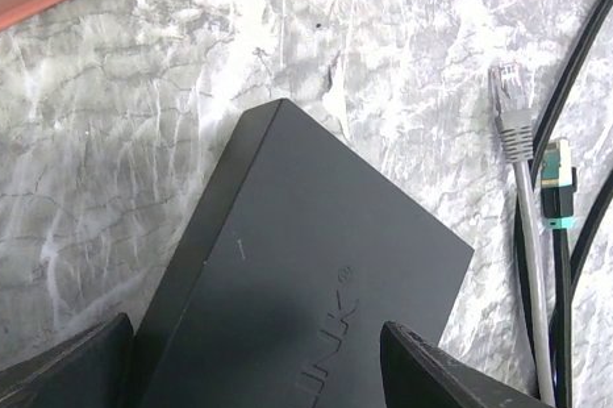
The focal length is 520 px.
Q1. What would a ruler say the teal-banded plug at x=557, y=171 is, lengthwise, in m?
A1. I make the teal-banded plug at x=557, y=171 about 0.042 m.

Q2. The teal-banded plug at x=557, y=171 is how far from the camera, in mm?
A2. That's 247 mm.

